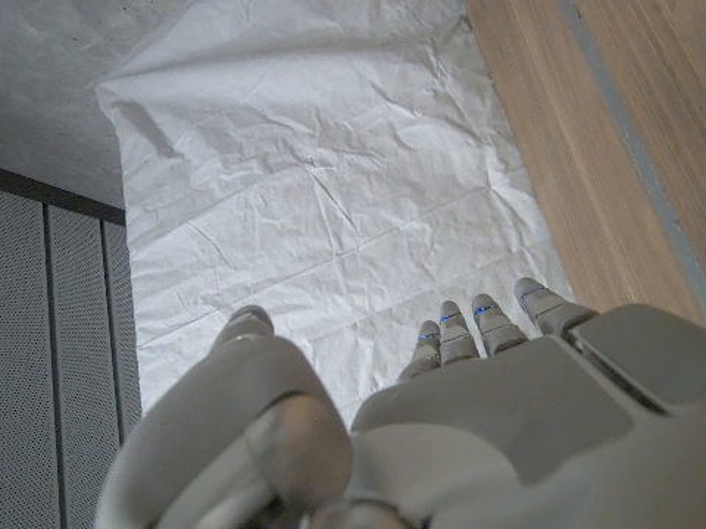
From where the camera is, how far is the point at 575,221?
384mm

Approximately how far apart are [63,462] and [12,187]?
34.88 inches

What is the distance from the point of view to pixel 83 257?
4.717 ft

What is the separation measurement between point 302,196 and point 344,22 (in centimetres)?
36.1

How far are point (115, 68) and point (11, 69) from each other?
0.32m

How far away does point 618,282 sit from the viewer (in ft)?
1.04

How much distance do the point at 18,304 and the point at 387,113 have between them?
1342mm

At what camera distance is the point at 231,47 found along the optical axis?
826 millimetres

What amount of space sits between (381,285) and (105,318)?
53.65 inches

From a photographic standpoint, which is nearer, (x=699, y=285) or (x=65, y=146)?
(x=699, y=285)

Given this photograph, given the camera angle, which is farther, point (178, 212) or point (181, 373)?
point (178, 212)

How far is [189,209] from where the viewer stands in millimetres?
758

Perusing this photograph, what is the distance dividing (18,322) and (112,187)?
0.57 m

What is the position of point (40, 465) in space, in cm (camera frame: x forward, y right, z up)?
(109.7, -94.9, -57.2)

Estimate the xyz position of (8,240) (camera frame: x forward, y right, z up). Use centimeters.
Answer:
(123.8, -113.7, 6.9)

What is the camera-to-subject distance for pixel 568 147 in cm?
34.9

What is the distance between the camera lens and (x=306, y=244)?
2.089ft

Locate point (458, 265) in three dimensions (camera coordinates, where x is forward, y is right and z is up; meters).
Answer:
(0.530, 0.179, -0.002)

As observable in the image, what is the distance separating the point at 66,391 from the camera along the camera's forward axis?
122.6cm

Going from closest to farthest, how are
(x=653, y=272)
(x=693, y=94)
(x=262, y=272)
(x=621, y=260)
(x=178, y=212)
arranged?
(x=693, y=94) < (x=653, y=272) < (x=621, y=260) < (x=262, y=272) < (x=178, y=212)

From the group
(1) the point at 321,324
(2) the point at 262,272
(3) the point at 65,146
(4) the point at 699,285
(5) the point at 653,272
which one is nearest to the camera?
(4) the point at 699,285

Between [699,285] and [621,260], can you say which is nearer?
[699,285]

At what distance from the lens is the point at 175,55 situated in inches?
34.50
